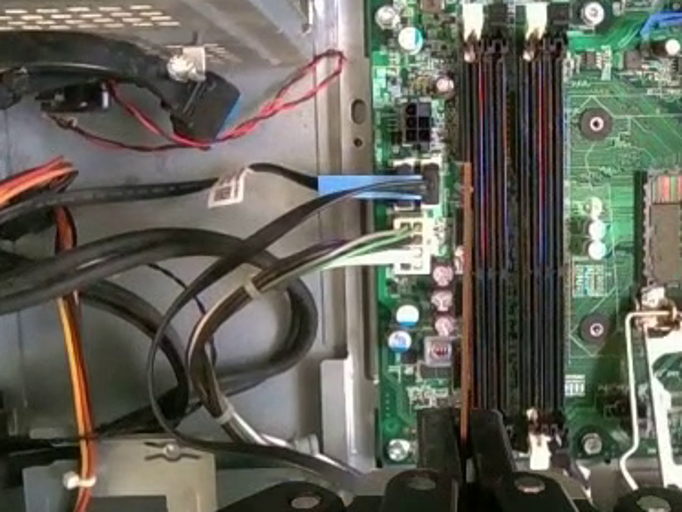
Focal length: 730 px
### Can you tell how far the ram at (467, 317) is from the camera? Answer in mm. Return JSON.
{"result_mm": 255}

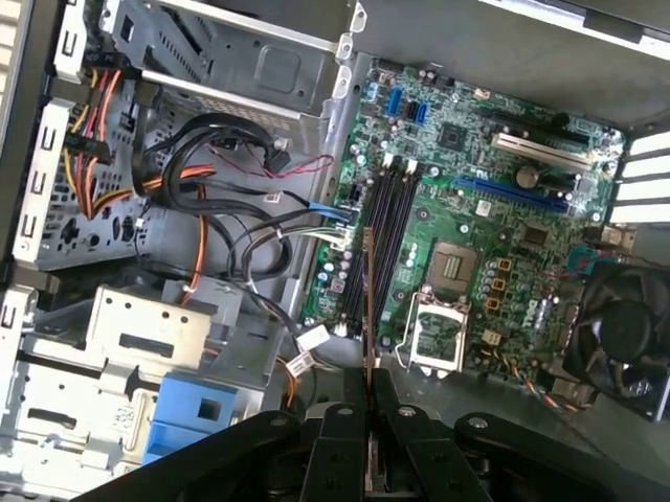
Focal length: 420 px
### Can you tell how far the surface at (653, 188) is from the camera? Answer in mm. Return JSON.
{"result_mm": 328}

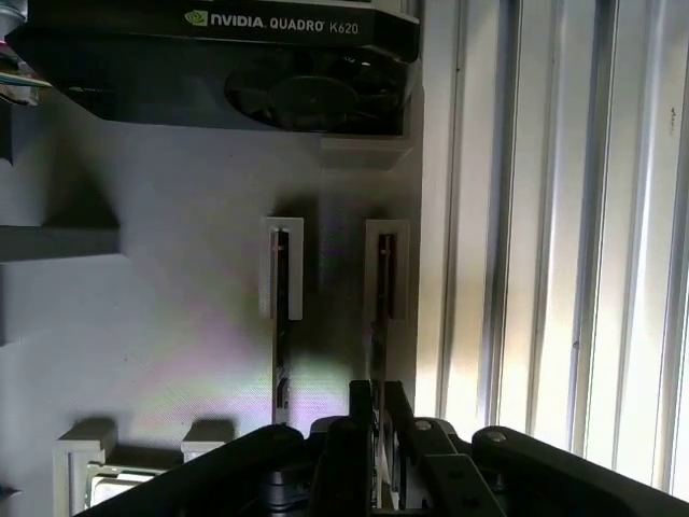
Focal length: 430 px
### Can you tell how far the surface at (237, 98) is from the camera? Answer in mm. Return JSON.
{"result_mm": 119}

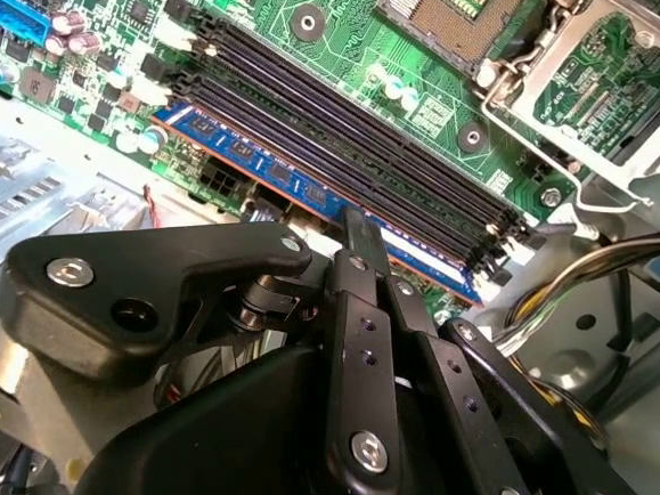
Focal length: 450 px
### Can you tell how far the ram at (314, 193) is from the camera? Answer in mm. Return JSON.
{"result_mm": 166}

